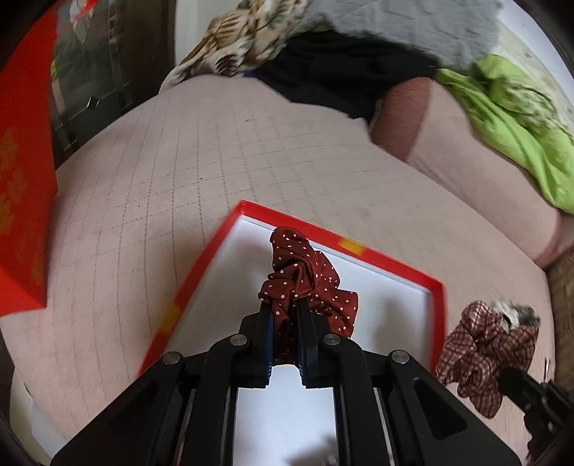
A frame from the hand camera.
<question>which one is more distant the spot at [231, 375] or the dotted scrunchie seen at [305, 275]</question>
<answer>The dotted scrunchie seen at [305, 275]</answer>
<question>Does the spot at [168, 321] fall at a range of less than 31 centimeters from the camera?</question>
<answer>Yes</answer>
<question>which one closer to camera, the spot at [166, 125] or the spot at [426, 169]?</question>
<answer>The spot at [166, 125]</answer>
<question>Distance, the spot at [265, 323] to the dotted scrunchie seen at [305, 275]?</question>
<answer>Around 3.7 centimeters</answer>
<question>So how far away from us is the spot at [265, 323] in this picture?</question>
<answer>Around 8.8 centimeters</answer>
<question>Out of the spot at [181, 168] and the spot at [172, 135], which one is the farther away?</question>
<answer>The spot at [172, 135]</answer>
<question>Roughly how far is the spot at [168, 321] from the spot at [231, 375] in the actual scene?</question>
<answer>Around 11.8 centimeters</answer>
